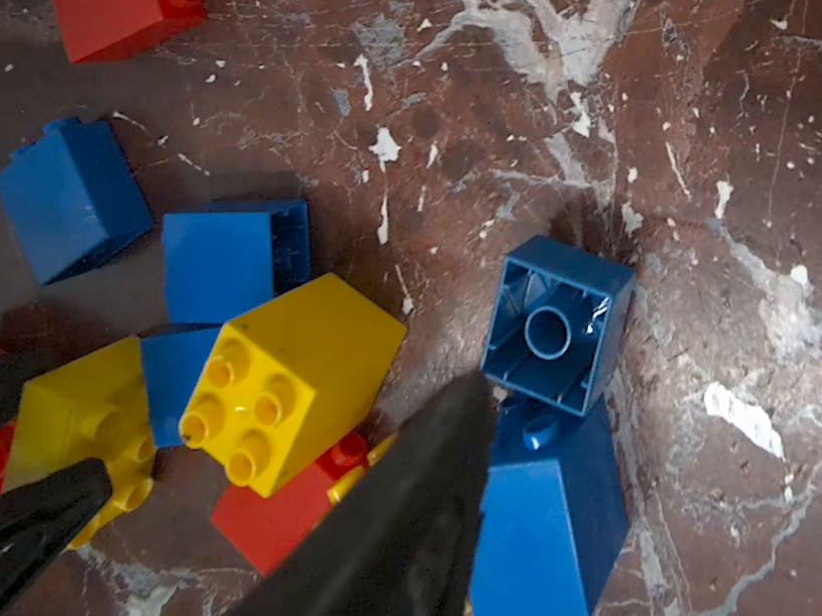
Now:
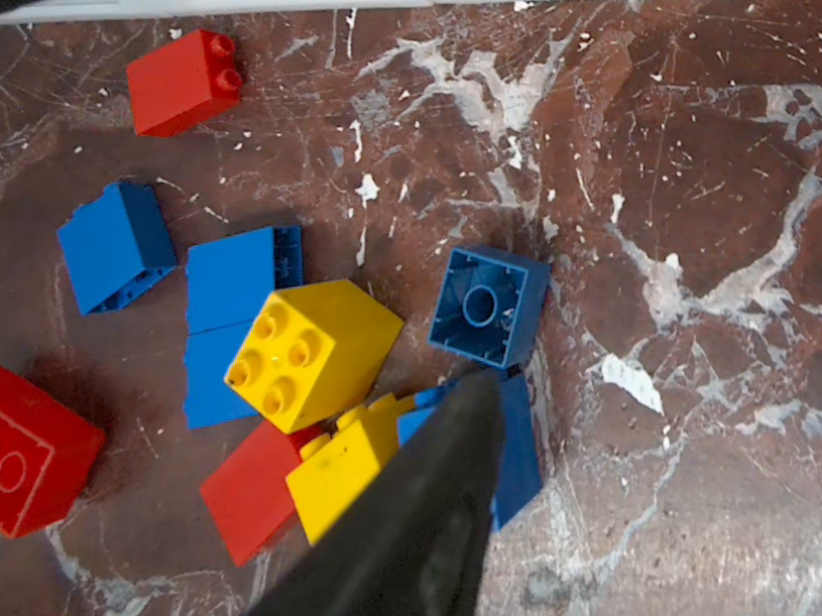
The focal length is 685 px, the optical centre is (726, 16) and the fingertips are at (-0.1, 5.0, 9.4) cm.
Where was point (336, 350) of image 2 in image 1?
[317, 399]
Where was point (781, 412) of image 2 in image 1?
out of view
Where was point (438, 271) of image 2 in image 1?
[486, 262]
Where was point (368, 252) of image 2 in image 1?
[392, 228]
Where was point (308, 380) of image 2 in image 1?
[285, 437]
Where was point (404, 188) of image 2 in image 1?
[434, 149]
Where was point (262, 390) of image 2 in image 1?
[228, 448]
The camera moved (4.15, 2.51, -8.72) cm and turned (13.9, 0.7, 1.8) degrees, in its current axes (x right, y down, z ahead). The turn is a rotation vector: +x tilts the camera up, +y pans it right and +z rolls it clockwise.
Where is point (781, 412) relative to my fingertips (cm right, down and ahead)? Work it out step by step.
Match in image 1: out of view, so can't triangulate
Depth ≈ 24.0 cm
Right of the camera ≈ 1.9 cm
Down from the camera ≈ 13.0 cm
Offset = (right, down, depth) - fingertips = (1.9, 13.0, 24.0) - (-0.1, 5.0, 9.4) = (2.0, 8.0, 14.6) cm
Between the fingers? no
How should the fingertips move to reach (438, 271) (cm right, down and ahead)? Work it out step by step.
Match in image 1: (486, 262)
Lens distortion: small
With the camera's turn undone = (486, 262) rotated by (-13.9, -0.7, -1.8) degrees = (456, 483)
Shift in y = 483 - 271 = 212 px
Pixels from centre = 483 - 16 = 467 px
Depth = (focal length × move down - pixels from centre × move ahead) / shift = (685 × 2.51 - 467 × (-8.72)) / 212 = (1719.35 - (-4072.24)) / 212 = 5791.59 / 212 = 27.3 cm
Right of the camera ≈ -11.5 cm
Down from the camera ≈ 9.5 cm
Offset = (right, down, depth) - fingertips = (-11.5, 9.5, 27.3) - (-0.1, 5.0, 9.4) = (-11.4, 4.5, 17.9) cm
Between the fingers? no
